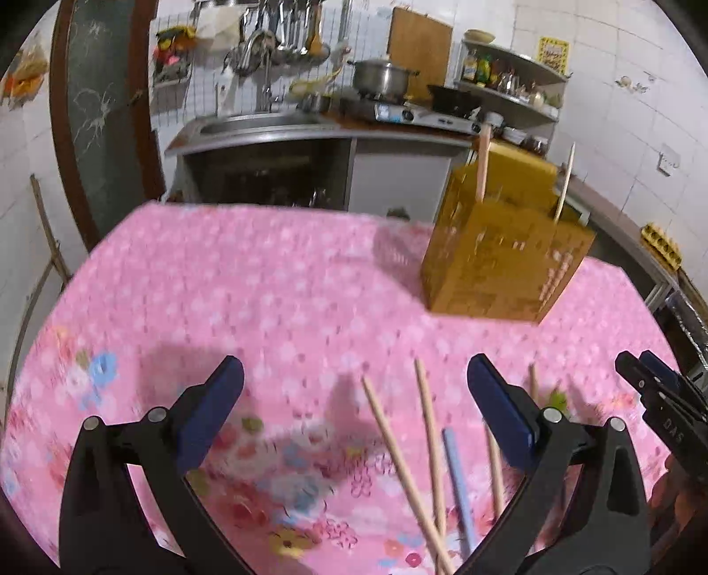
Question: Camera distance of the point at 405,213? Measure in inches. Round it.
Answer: 51 inches

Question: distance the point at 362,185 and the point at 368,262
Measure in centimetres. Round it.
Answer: 83 centimetres

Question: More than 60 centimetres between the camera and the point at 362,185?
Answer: yep

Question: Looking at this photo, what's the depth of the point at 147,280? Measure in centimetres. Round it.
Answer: 25 centimetres

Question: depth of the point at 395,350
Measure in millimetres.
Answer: 232 millimetres

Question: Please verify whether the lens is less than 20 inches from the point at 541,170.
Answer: yep

